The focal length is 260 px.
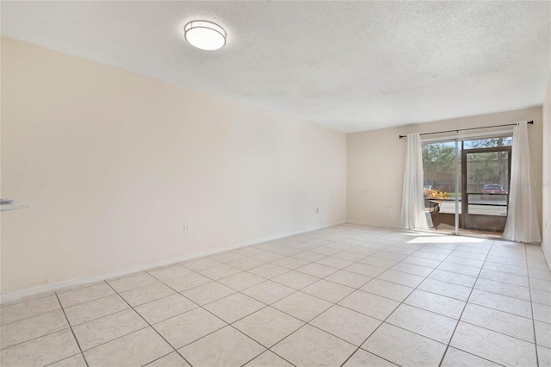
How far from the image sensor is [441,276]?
2912 millimetres

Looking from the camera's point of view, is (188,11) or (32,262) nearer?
(188,11)

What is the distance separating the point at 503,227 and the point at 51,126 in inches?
275

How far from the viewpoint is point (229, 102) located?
13.2 feet

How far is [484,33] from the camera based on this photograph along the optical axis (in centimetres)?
219

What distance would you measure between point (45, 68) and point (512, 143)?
6.75 meters

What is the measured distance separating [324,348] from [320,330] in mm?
200

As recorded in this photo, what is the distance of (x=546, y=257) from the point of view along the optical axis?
342 cm

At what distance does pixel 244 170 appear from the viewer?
4.25m

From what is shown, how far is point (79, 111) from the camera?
8.79ft

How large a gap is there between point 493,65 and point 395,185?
3.40 metres

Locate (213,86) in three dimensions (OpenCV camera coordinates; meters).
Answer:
(-0.83, -1.30, 3.45)

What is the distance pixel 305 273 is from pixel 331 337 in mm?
1237

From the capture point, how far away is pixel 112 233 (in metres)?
2.88

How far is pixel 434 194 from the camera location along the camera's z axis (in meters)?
5.44

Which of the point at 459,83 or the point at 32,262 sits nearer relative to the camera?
the point at 32,262

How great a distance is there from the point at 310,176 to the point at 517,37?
379 centimetres

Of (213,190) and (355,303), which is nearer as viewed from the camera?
(355,303)

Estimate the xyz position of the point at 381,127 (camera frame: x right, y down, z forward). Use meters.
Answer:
(2.47, -1.31, 5.97)

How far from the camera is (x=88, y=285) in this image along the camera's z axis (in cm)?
265

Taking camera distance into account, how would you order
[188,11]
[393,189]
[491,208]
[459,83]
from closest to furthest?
1. [188,11]
2. [459,83]
3. [491,208]
4. [393,189]

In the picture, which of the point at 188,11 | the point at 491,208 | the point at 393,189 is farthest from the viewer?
the point at 393,189

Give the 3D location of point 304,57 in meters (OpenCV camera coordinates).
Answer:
(0.30, -1.30, 2.65)
